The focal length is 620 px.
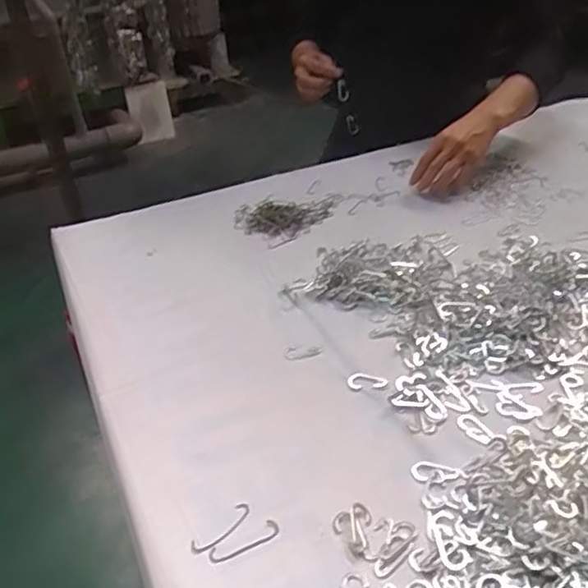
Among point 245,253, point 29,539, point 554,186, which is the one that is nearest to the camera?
point 245,253

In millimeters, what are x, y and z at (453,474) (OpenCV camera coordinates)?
(127, 144, 494)

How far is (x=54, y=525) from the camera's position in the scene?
4.814ft

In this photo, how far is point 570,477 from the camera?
0.47m

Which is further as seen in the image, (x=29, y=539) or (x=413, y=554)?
(x=29, y=539)

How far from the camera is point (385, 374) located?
594 mm

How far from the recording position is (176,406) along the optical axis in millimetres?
586

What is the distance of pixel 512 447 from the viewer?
0.50m

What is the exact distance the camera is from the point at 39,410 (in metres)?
1.73

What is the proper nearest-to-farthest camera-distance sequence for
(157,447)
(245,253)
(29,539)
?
(157,447) → (245,253) → (29,539)

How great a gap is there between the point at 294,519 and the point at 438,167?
0.61 m

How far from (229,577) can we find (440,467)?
18.6cm

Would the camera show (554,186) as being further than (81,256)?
Yes

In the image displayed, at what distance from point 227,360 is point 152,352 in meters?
0.09

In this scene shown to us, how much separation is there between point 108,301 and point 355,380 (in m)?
0.32

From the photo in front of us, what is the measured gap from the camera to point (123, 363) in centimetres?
64.7

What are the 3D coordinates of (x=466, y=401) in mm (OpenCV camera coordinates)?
(159, 99, 570)

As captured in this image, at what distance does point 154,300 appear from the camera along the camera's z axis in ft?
2.38

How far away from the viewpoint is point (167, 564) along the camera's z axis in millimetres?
448

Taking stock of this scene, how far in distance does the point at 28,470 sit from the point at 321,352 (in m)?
1.28

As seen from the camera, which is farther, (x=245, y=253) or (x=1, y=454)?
(x=1, y=454)

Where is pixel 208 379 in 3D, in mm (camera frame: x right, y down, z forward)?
(-85, 85, 611)

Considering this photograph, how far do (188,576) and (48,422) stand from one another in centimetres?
140.0
